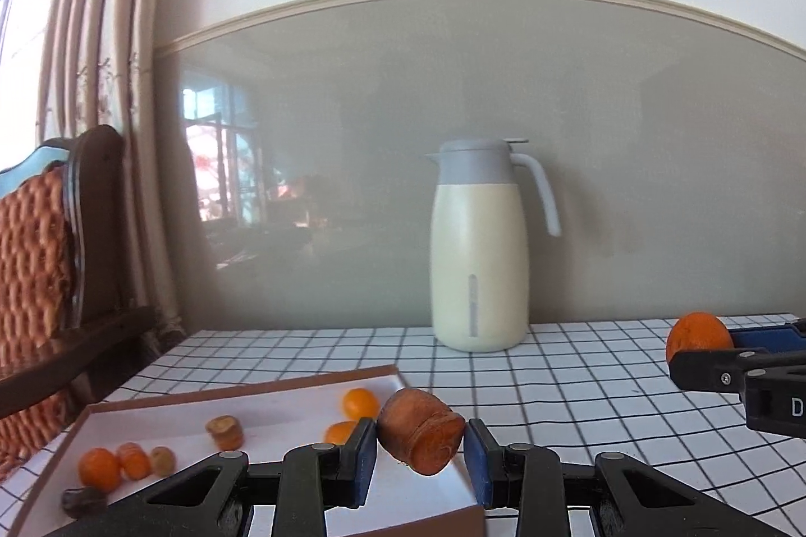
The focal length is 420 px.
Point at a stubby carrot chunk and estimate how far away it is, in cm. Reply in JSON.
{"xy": [422, 434], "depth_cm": 14.0}
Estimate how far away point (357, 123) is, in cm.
60.3
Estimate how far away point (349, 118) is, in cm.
60.1
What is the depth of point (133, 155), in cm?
58.0
